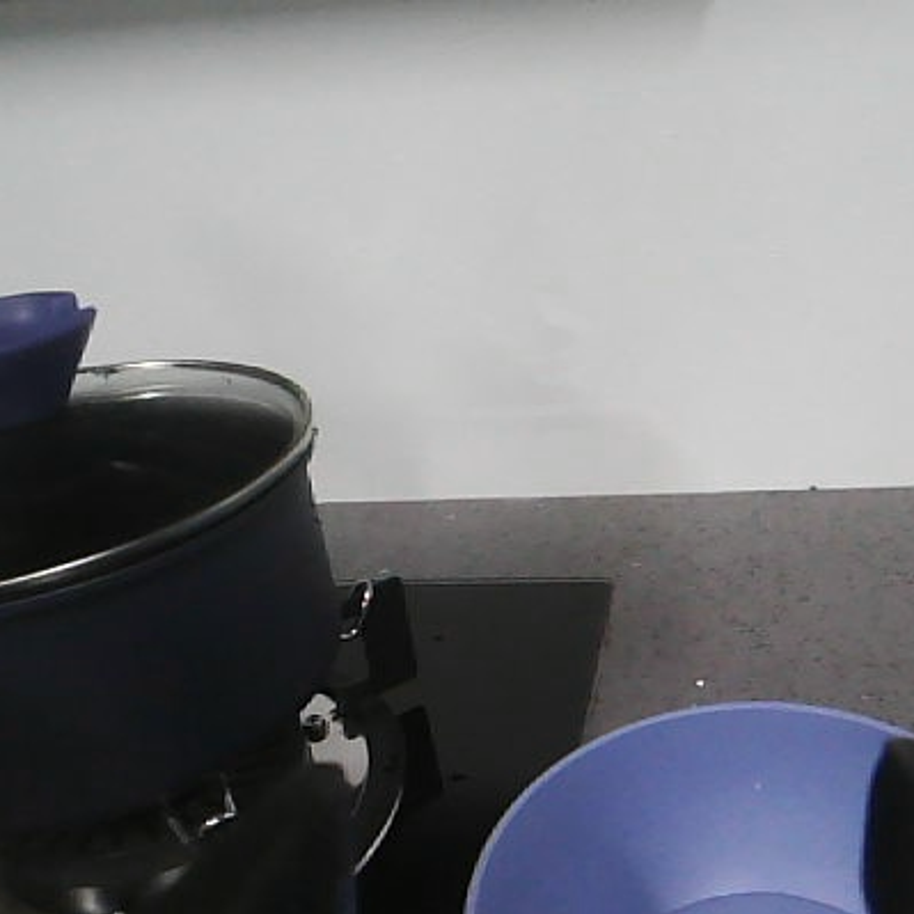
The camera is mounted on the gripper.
The straight-line distance between the gripper tips and the pot at pixel x=104, y=589 is 230 millimetres.
